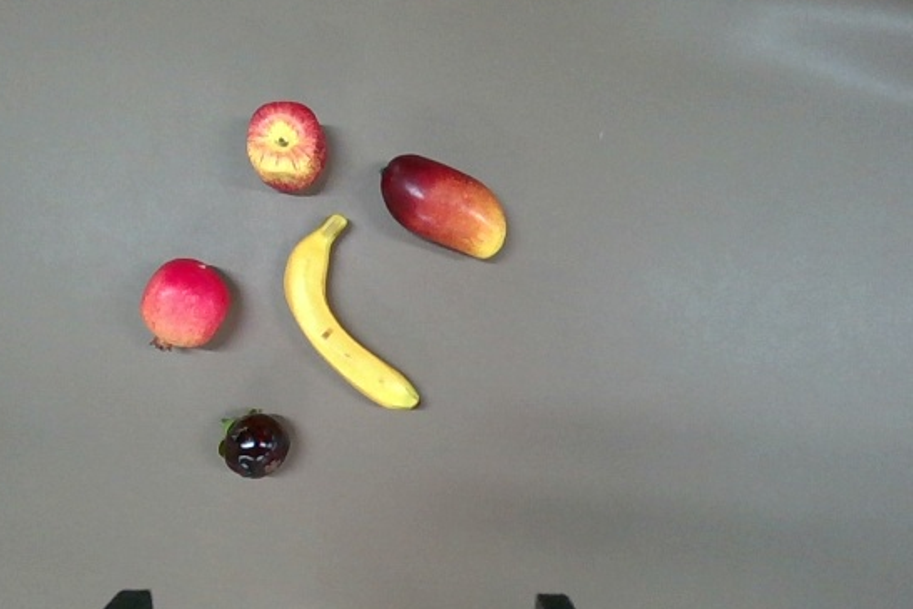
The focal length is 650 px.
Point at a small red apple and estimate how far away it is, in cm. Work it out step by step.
Pixel: (284, 140)
Edge pixels: (287, 102), (287, 191)
Span in pixels = 191 - 102 = 89 px
True span ≈ 7.2 cm
Distance = focal length · true span / span in pixels = 650 · 7.2 / 89 = 52.6 cm
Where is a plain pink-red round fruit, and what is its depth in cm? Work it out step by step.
Pixel: (187, 296)
Edge pixels: (141, 304), (229, 304)
Span in pixels = 229 - 141 = 88 px
True span ≈ 7.5 cm
Distance = focal length · true span / span in pixels = 650 · 7.5 / 88 = 55.4 cm
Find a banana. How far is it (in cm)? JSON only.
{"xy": [358, 366], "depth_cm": 58.8}
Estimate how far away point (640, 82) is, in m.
0.586
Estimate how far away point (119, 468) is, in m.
0.642
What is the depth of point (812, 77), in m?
0.580
